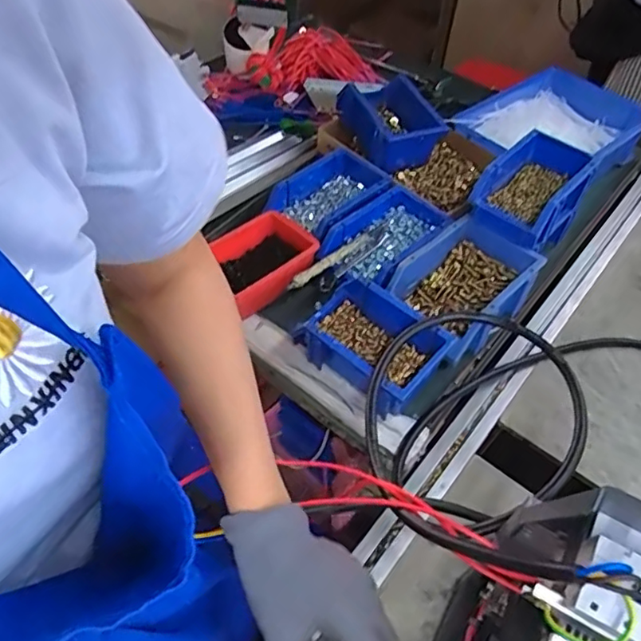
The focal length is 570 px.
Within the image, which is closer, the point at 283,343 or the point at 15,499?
the point at 15,499

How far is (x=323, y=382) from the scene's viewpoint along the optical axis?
0.655m

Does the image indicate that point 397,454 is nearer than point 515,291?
Yes

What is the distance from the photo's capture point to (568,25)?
1340 millimetres

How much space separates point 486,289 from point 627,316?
23.1cm

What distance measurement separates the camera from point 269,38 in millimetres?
964

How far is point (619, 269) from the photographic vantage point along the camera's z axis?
0.841 meters

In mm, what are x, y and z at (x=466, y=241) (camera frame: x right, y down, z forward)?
(191, -103, 742)

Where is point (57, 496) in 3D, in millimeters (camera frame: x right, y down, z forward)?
(-109, 73, 235)

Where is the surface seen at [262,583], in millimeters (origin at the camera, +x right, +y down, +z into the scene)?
(-39, 177, 383)

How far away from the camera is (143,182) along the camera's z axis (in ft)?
0.865

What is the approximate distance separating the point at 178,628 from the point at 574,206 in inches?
26.79

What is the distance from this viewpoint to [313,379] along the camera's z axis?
65.7 centimetres

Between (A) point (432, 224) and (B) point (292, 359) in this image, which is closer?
(B) point (292, 359)

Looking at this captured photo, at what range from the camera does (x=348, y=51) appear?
41.15 inches

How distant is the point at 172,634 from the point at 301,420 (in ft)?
1.393

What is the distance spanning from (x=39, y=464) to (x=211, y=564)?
0.218 metres

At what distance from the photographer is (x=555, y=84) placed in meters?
0.999

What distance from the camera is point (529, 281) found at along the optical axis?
0.680 m

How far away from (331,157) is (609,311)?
17.84 inches

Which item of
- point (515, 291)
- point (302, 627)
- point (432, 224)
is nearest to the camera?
point (302, 627)

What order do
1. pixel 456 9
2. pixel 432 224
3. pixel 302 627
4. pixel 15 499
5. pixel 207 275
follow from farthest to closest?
pixel 456 9, pixel 432 224, pixel 207 275, pixel 302 627, pixel 15 499

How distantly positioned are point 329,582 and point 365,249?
0.455 meters
